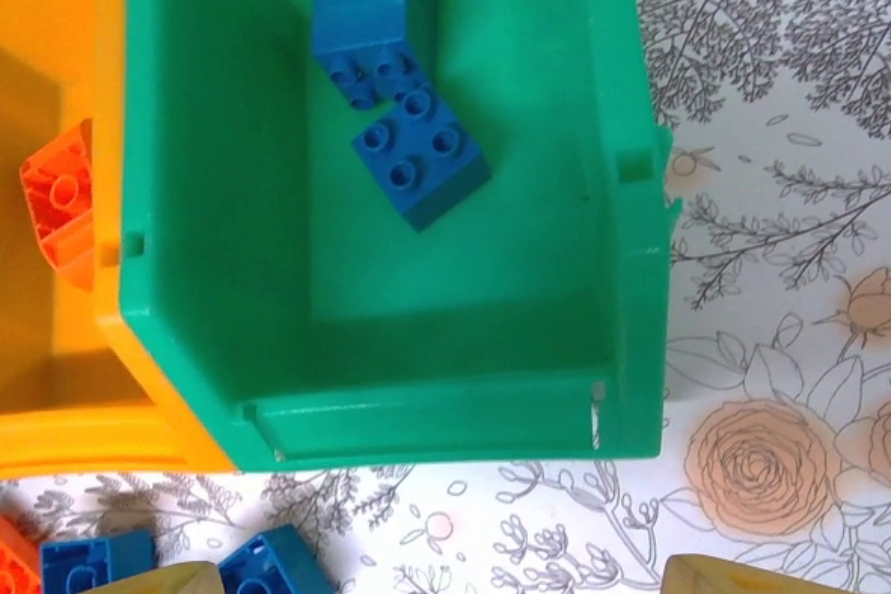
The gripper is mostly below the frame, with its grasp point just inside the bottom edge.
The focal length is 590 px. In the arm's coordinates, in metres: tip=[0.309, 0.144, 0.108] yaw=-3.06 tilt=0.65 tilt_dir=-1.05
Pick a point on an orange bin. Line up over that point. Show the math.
Orange bin: at (64, 418)
Going straight down, the gripper lands at: (533, 516)
Gap right in the image ≈ -0.140 m
Gap up in the image ≈ 0.033 m
Image right, in the arm's axes = (cos(yaw), sin(yaw)) = (cos(-3.06), sin(-3.06)) = (-0.997, -0.082)
Image up, in the arm's axes = (-sin(yaw), cos(yaw)) = (0.082, -0.997)
Move = gap right × image right + gap up × image up = -0.140 × (-0.997, -0.082) + 0.033 × (0.082, -0.997) = (0.142, -0.021) m
New position = tip + move = (0.309, 0.144) + (0.142, -0.021) = (0.451, 0.123) m
Length of the move = √(0.142² + (-0.021)²) = 0.144 m
Lined up to begin with (within 0.02 m)? 0.144 ≥ 0.02, so no
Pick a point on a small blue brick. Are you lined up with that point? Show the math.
Small blue brick: at (419, 154)
Going straight down, the gripper lands at: (533, 516)
Gap right in the image ≈ -0.027 m
Gap up in the image ≈ 0.112 m
Image right, in the arm's axes = (cos(yaw), sin(yaw)) = (cos(-3.06), sin(-3.06)) = (-0.997, -0.082)
Image up, in the arm's axes = (-sin(yaw), cos(yaw)) = (0.082, -0.997)
Move = gap right × image right + gap up × image up = -0.027 × (-0.997, -0.082) + 0.112 × (0.082, -0.997) = (0.036, -0.109) m
New position = tip + move = (0.309, 0.144) + (0.036, -0.109) = (0.345, 0.035) m
Length of the move = √(0.036² + (-0.109)²) = 0.115 m
Lined up (within 0.02 m)? 0.115 ≥ 0.02, so no
